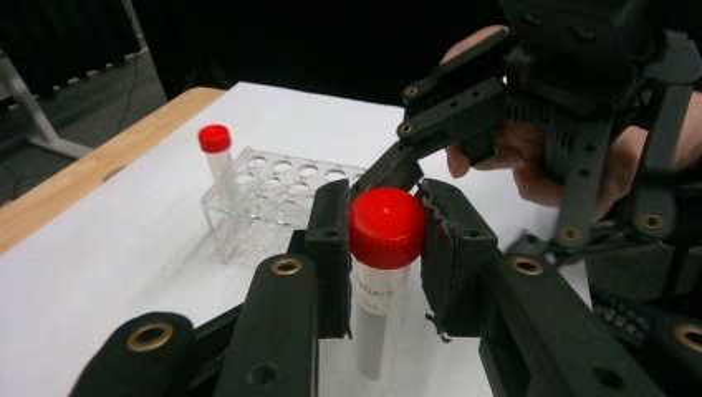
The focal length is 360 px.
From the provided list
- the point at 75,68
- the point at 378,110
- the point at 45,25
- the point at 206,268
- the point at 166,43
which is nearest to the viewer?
the point at 206,268

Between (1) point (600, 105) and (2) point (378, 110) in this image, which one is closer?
(1) point (600, 105)

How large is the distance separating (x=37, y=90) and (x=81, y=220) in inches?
80.14

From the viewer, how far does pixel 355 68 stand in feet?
3.445

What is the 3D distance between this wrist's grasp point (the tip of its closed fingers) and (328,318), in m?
0.042

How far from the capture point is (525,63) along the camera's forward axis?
0.503ft

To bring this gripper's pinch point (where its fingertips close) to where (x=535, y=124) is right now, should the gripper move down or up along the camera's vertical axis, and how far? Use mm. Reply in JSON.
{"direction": "up", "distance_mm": 41}

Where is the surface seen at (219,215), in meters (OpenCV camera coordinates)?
(-0.102, 0.014, 0.282)

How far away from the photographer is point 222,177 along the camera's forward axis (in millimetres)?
262

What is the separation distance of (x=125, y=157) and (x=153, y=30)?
40.27 inches

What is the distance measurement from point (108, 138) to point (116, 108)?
0.939 feet

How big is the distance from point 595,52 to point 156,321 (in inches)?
6.47

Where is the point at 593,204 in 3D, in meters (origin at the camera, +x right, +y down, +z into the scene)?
(0.083, 0.002, 0.121)

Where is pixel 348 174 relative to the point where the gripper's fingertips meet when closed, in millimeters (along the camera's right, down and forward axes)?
(-12, -27, 189)

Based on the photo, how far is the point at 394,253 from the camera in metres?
0.086

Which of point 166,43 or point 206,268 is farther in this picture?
point 166,43

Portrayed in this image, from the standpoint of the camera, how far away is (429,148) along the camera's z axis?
17.1 cm

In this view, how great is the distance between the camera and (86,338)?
265 mm

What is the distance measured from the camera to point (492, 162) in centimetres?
19.5

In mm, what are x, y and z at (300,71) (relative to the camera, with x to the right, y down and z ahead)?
(-165, -425, 1203)

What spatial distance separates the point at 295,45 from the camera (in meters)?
1.134

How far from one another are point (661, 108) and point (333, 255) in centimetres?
12.9

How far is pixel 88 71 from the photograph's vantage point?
6.595 ft

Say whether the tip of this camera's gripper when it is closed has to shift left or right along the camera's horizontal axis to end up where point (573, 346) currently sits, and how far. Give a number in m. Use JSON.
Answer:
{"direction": "right", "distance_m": 0.020}

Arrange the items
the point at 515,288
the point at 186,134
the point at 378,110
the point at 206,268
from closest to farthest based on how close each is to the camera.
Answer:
1. the point at 515,288
2. the point at 206,268
3. the point at 186,134
4. the point at 378,110

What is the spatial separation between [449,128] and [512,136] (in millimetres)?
45

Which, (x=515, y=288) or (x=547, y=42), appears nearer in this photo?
(x=515, y=288)
